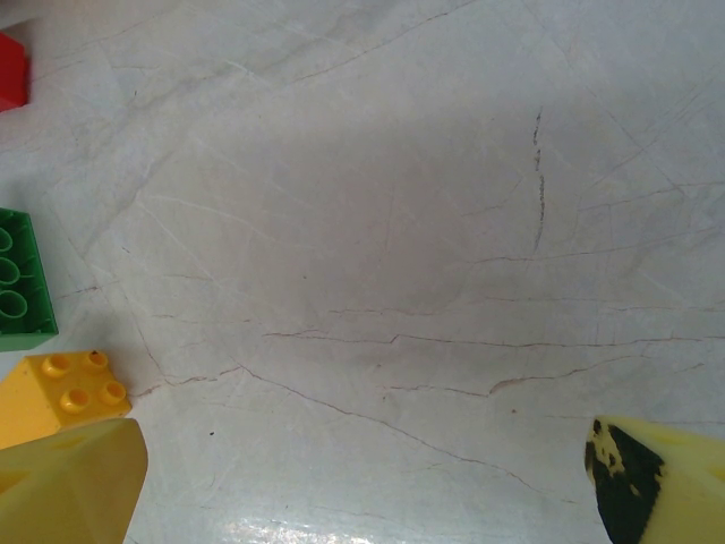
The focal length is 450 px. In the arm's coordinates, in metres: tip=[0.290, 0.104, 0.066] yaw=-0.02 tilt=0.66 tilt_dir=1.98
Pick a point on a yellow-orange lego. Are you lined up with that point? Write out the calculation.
Yellow-orange lego: pixel (53, 391)
Spot straight below the gripper: (416, 402)
Offset right in the image ≈ -0.128 m
Offset up in the image ≈ 0.002 m
Image right, in the arm's axes = (cos(yaw), sin(yaw)) = (cos(-0.02), sin(-0.02)) = (1.000, -0.020)
Image up, in the arm's axes = (-sin(yaw), cos(yaw)) = (0.020, 1.000)
Move = offset right × image right + offset up × image up = -0.128 × (1.000, -0.020) + 0.002 × (0.020, 1.000) = (-0.128, 0.005) m
New position = tip + move = (0.290, 0.104) + (-0.128, 0.005) = (0.162, 0.109) m
Length of the move = √((-0.128)² + 0.005²) = 0.128 m
Lined up (within 0.02 m)? 0.128 ≥ 0.02, so no
